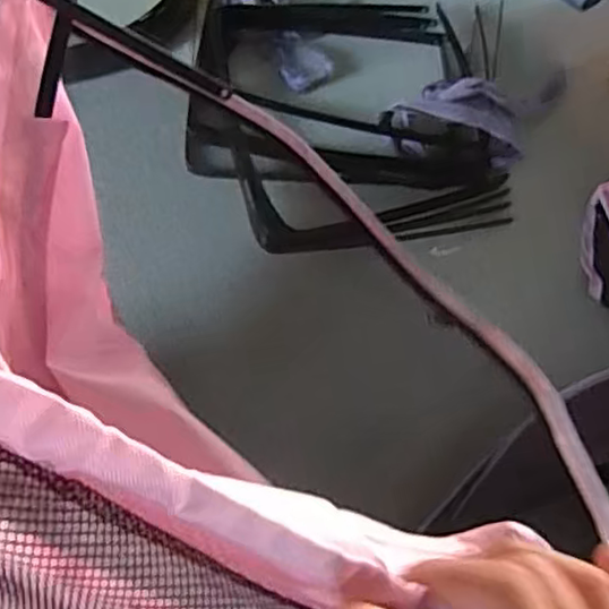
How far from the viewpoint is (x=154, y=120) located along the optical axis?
77.5 cm

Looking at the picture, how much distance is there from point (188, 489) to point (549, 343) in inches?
22.80

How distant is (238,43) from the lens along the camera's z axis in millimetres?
852

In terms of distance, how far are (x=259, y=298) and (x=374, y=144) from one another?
211mm

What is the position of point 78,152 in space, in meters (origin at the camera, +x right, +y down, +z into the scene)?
(-0.167, -0.113, 0.525)

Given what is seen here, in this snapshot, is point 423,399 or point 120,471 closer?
point 120,471

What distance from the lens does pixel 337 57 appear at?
2.801 ft

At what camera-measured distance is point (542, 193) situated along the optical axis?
2.570ft

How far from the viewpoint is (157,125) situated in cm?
77.4

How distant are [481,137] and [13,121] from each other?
478mm

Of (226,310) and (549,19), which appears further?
(549,19)

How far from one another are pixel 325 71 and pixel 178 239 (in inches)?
10.63

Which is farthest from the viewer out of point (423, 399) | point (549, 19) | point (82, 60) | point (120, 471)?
point (549, 19)

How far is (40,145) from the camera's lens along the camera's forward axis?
0.505 m

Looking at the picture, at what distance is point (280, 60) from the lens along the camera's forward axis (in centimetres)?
83.2

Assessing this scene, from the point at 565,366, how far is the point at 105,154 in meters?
0.511

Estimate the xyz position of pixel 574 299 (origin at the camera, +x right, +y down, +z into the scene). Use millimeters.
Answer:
(264, -8, 731)

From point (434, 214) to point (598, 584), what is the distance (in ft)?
1.760

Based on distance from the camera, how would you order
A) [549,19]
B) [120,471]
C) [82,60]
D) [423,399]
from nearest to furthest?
[120,471] → [423,399] → [82,60] → [549,19]

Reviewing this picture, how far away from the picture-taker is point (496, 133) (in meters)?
0.766

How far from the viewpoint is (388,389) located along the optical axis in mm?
693

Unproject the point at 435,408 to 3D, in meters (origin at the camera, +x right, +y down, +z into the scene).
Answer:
(0.117, 0.090, 0.678)

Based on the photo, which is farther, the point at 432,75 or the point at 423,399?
the point at 432,75
